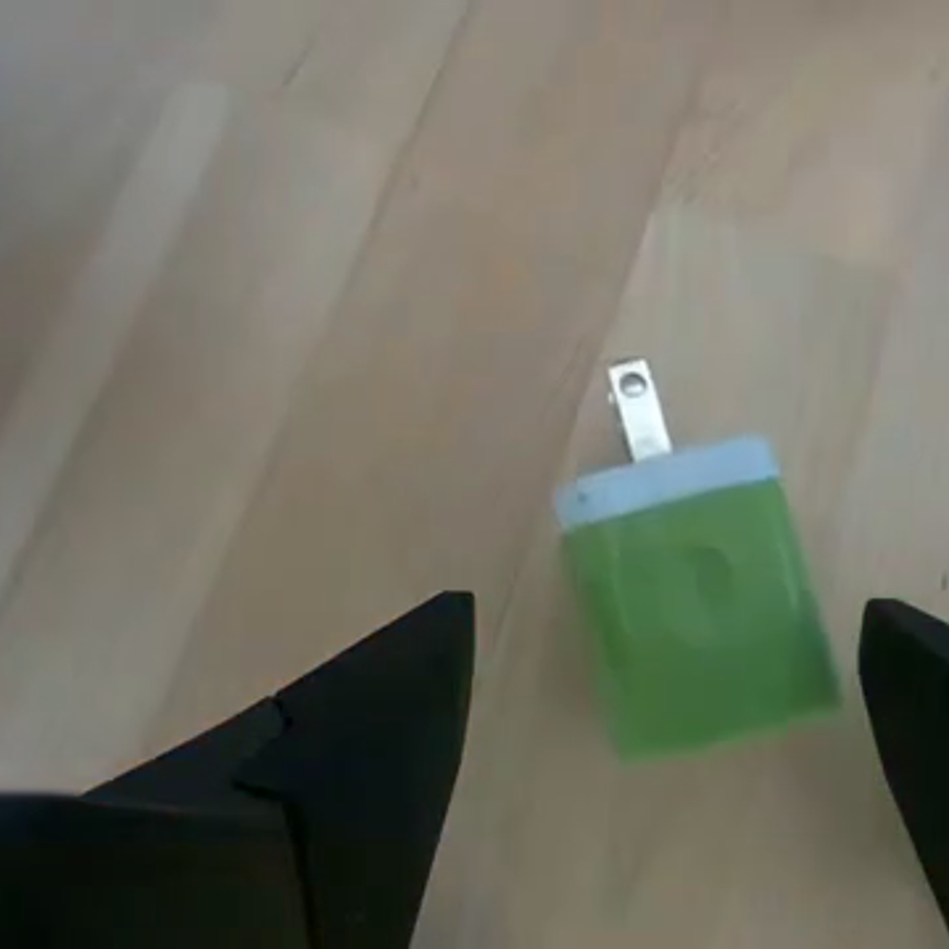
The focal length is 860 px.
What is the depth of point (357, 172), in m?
0.157
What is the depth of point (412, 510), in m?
0.143
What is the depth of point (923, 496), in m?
0.145
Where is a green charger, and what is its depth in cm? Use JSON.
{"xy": [686, 562], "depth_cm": 11.0}
